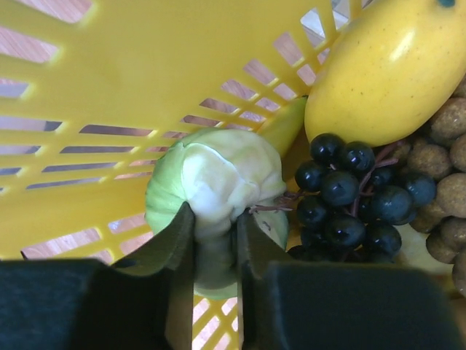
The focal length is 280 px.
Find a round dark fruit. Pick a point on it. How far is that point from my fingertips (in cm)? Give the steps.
Where the fingertips would meet: at (218, 210), depth: about 14.9 cm
Round dark fruit: at (340, 185), depth: about 14.3 cm
Forward = object depth - fingertip depth = 14.3 - 14.9 = -0.6 cm
Right of the fingertips: about 6.2 cm
Down from the fingertips: about -1.3 cm
Straight-line distance = sqrt(forward^2 + right^2 + down^2) = sqrt((-0.6)^2 + 6.2^2 + (-1.3)^2) = 6.4 cm
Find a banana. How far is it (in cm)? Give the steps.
Pixel: (280, 130)
Edge pixels: (278, 110), (299, 131)
Size in the image = sqrt((299 - 278)^2 + (131 - 110)^2) = 30 px
True size: about 2.2 cm
Distance = focal length * true size / size in the image = 280 * 2.2 / 30 = 20.5 cm
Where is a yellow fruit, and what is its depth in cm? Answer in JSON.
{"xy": [394, 67], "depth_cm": 11.9}
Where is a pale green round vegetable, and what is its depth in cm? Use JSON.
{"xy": [223, 170], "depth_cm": 13.2}
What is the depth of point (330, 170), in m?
0.155
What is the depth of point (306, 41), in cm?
14.5
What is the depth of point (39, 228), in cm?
14.3
